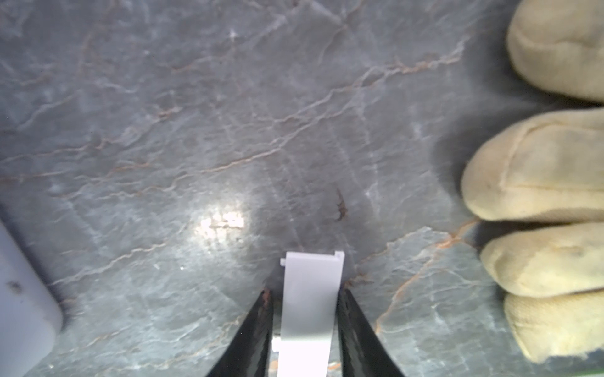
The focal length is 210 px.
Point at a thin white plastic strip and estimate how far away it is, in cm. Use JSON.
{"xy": [310, 303], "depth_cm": 9.4}
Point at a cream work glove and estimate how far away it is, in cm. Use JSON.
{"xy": [538, 183], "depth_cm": 6.7}
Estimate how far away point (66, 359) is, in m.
0.105
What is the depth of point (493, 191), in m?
0.069
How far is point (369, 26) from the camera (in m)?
0.068
